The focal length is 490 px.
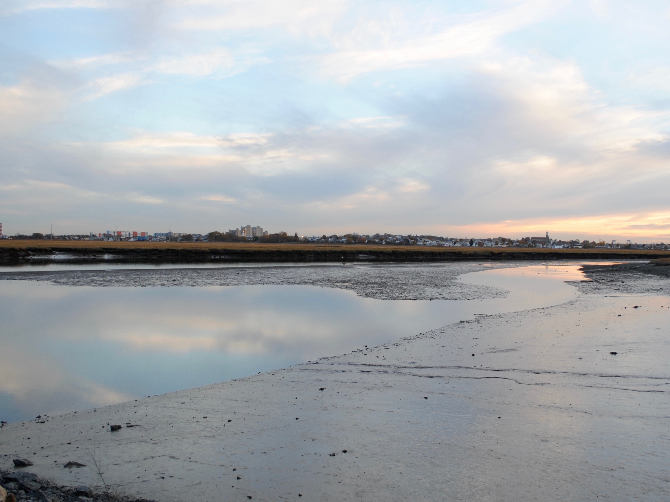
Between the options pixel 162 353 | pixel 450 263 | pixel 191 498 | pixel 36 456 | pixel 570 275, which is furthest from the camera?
pixel 450 263

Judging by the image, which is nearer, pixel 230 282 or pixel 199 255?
pixel 230 282

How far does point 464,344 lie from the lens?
40.7 ft

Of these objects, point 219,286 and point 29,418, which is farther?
point 219,286

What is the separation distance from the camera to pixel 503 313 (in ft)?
59.0

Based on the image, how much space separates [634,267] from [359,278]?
3280 cm

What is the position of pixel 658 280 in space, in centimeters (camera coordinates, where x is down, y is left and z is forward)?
(214, -2304, 3259)

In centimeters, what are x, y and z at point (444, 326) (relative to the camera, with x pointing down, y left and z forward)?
(245, -355, 1538)

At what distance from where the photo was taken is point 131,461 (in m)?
6.12

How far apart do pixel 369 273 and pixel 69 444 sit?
37.1 metres

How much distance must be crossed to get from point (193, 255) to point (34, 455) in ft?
231

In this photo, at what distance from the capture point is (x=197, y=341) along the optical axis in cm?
1400

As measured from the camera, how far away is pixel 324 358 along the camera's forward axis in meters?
11.8

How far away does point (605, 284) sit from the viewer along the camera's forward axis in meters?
31.2

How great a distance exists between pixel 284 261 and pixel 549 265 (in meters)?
36.8

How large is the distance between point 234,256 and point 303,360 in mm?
66090

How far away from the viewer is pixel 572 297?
23188 millimetres

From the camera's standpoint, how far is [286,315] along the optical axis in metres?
18.7

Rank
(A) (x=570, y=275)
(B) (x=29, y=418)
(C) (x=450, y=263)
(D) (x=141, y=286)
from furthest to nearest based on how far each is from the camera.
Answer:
(C) (x=450, y=263) → (A) (x=570, y=275) → (D) (x=141, y=286) → (B) (x=29, y=418)

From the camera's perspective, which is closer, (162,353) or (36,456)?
(36,456)

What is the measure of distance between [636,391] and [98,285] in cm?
2943

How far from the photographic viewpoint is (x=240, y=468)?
5.78 metres

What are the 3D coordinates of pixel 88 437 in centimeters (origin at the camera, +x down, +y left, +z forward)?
(256, 334, 706)
